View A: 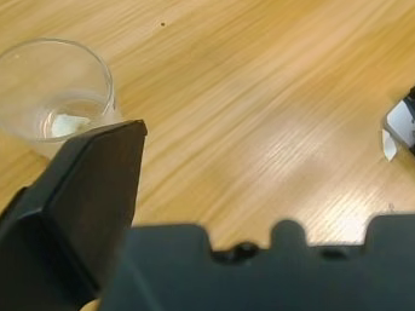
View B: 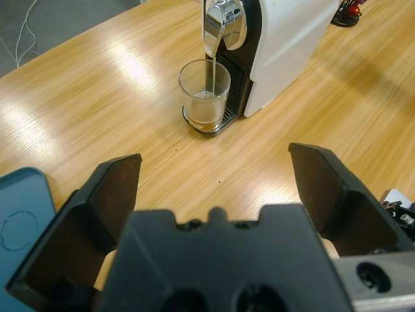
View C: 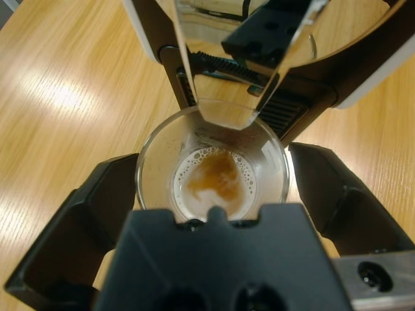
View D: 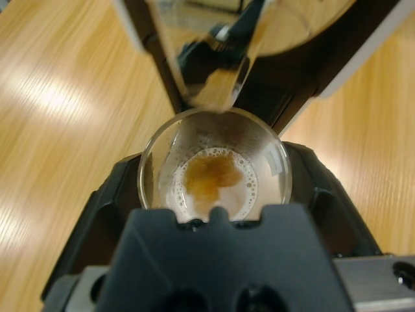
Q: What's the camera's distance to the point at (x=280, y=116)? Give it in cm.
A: 11.6 cm
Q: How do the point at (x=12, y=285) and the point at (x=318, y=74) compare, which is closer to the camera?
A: the point at (x=318, y=74)
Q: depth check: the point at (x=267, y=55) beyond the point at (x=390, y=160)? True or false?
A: false
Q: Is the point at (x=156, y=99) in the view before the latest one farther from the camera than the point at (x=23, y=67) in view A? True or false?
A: false
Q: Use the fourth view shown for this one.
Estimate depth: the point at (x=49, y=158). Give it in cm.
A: 20.0 cm
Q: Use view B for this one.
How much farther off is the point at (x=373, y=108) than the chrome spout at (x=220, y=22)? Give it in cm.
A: 19.0 cm
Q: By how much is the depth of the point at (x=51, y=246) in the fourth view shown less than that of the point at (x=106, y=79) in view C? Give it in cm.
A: 4.8 cm
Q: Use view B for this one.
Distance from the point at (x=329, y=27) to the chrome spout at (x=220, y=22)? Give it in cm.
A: 44.9 cm
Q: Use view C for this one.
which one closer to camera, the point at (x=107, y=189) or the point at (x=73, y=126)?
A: the point at (x=107, y=189)
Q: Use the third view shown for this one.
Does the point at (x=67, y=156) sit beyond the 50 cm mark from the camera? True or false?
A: false
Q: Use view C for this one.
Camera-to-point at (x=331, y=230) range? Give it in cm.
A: 8.4 cm
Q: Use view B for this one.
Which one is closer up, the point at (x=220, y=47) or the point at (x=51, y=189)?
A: the point at (x=220, y=47)
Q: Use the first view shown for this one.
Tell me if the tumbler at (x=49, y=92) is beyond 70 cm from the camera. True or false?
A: false
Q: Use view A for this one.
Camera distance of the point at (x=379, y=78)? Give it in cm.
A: 36.6 cm
